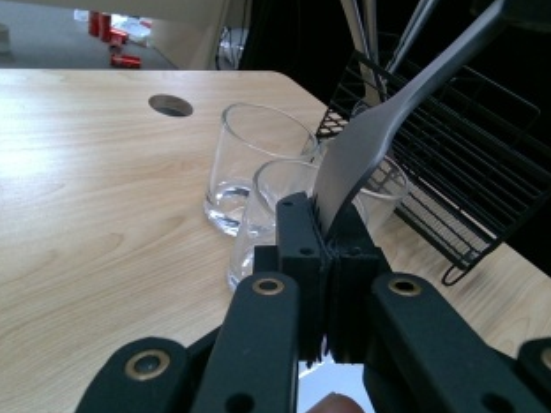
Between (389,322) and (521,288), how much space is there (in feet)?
1.310

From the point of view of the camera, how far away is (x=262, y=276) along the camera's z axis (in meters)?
0.077

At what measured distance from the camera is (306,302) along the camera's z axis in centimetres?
8.1

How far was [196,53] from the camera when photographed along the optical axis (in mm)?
1988

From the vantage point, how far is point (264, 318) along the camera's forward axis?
0.064m

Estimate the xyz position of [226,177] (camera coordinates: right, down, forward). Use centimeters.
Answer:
(-3.5, -2.1, 27.8)

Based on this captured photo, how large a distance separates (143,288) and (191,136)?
0.196 m

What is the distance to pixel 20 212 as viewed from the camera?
0.837 feet

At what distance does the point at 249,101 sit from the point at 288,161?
0.911ft

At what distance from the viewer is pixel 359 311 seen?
82 millimetres

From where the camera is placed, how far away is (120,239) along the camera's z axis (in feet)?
0.876

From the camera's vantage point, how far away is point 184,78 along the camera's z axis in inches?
19.39

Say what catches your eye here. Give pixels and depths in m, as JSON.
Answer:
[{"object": "metal utensil", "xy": [364, 147], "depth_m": 0.089}]

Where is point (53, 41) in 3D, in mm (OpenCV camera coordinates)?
(-1086, -810, 1868)

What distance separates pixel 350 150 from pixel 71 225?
0.231 metres

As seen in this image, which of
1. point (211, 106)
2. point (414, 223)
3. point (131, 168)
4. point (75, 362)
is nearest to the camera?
point (75, 362)

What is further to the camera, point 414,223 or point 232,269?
point 414,223

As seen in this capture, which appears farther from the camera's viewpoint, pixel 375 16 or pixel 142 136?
pixel 142 136
